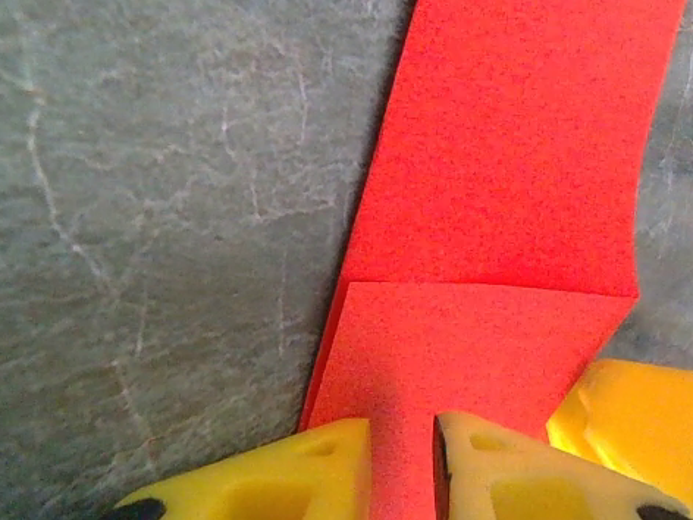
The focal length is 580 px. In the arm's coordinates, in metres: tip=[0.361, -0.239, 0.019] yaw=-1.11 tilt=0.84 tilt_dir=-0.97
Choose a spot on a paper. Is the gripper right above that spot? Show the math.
Paper: at (529, 125)
Where the gripper would land: (375, 431)
Gap right in the image ≈ 0.041 m
Gap up in the image ≈ 0.045 m
Image right, in the arm's axes = (cos(yaw), sin(yaw)) = (cos(-1.11), sin(-1.11)) = (0.445, -0.896)
Image up, in the arm's axes = (-sin(yaw), cos(yaw)) = (0.896, 0.445)
Move = gap right · image right + gap up · image up = 0.041 · (0.445, -0.896) + 0.045 · (0.896, 0.445) = (0.059, -0.017) m
New position = tip + move = (0.361, -0.239) + (0.059, -0.017) = (0.420, -0.256) m
Distance to move = √(0.059² + (-0.017)²) = 0.061 m
Lined up (within 0.02 m)? 0.061 ≥ 0.02, so no
